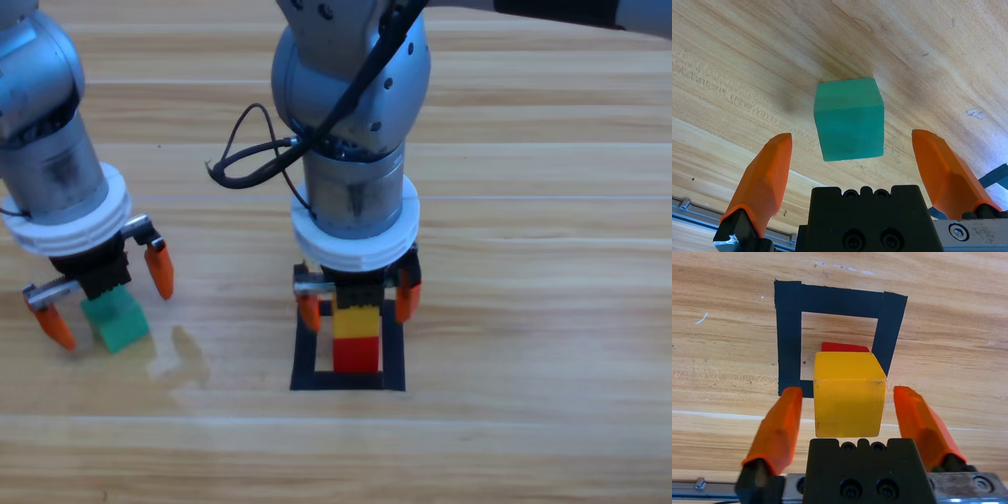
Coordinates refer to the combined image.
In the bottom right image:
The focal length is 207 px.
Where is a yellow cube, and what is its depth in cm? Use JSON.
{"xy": [850, 394], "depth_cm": 11.1}
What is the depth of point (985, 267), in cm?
15.2
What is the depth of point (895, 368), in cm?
19.2
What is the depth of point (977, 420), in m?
0.228
